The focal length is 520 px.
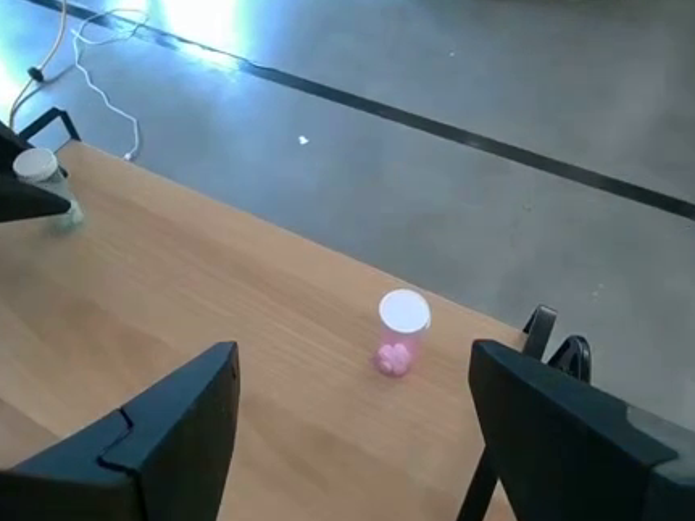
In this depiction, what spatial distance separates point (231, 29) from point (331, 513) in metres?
2.396

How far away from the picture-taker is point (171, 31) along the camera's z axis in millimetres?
2288

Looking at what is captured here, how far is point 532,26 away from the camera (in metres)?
2.370

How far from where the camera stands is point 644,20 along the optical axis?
2429mm

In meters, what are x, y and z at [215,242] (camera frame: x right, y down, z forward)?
(-0.097, -0.013, 0.377)

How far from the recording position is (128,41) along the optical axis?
224.4 centimetres

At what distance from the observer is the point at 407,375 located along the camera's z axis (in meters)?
0.324

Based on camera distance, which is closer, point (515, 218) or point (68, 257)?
point (68, 257)

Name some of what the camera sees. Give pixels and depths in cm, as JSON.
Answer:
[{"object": "pale green bottle", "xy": [37, 171], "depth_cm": 33.2}]

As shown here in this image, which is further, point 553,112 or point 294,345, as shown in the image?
point 553,112

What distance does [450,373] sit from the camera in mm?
325

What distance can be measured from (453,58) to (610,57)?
2.150 feet

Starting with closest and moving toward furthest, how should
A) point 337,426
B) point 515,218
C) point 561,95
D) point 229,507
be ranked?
point 229,507
point 337,426
point 515,218
point 561,95

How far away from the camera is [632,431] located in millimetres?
69

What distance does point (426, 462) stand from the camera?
293 mm

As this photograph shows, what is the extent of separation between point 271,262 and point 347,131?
163.5cm

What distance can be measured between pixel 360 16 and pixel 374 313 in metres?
2.327

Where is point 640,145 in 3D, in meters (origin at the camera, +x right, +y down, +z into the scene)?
(1.044, -0.408, 1.937)
